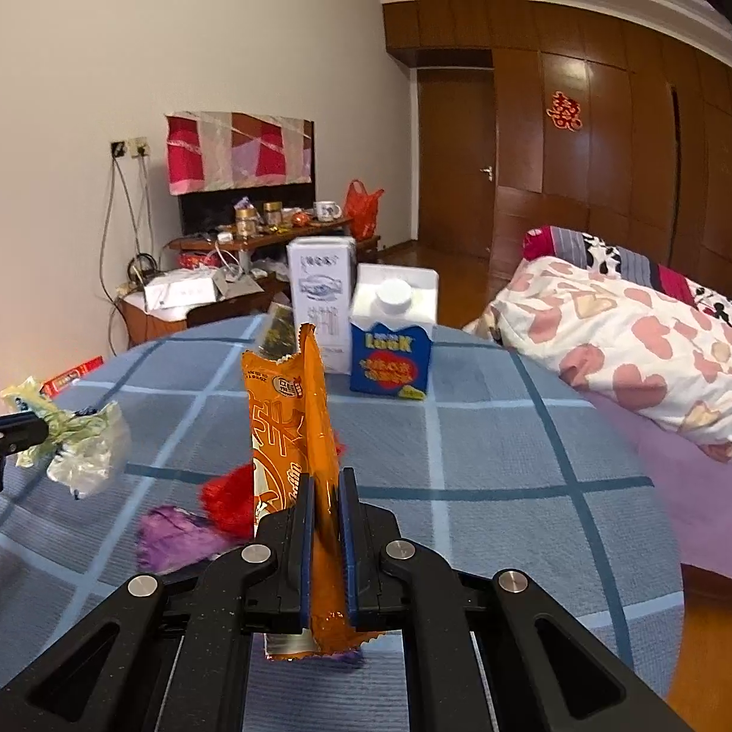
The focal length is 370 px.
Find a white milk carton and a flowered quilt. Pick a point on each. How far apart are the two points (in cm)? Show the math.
White milk carton: at (396, 299), depth ≈ 28.6 cm
Flowered quilt: at (614, 336), depth ≈ 52.1 cm
Gap across the image ≈ 49.1 cm
Depth gap = 52.1 − 28.6 = 23.5 cm
Total distance = √(gap across the image² + depth gap²) = √(49.1² + 23.5²) = 54.4 cm
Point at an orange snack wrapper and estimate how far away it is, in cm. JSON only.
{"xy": [294, 441], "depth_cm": 13.9}
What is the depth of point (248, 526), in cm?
17.0
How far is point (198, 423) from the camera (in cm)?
30.8
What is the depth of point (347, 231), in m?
1.847
